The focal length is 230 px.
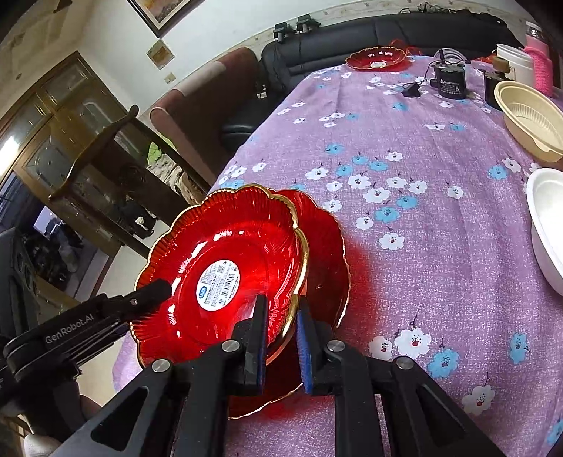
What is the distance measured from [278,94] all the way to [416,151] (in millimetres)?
1436

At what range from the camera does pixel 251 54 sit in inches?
55.95

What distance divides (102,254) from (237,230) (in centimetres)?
371.4

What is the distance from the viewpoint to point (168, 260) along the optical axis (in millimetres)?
195

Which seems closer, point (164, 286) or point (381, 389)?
point (381, 389)

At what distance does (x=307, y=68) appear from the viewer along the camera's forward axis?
120.4 centimetres

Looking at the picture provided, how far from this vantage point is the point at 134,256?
2072mm

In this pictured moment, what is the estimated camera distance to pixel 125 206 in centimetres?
202.7

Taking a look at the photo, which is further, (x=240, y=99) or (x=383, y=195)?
(x=240, y=99)

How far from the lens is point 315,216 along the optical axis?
0.548 feet

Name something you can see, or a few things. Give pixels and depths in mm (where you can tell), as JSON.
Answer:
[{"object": "red scalloped plate", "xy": [228, 239], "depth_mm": 192}, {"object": "small red dish", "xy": [376, 57]}, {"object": "beige bowl", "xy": [532, 124]}, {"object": "black adapter", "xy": [450, 81]}, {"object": "pink bottle", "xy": [537, 60]}]

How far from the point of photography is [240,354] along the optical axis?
0.072 metres

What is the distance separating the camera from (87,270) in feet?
9.085

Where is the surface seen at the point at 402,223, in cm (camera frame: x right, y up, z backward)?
(10.9, 0.6, -18.5)

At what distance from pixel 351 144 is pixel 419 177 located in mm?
108

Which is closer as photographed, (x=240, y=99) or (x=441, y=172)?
(x=441, y=172)

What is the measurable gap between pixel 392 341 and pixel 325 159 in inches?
8.95

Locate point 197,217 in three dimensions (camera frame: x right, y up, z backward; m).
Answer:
(-0.078, 0.010, -0.202)
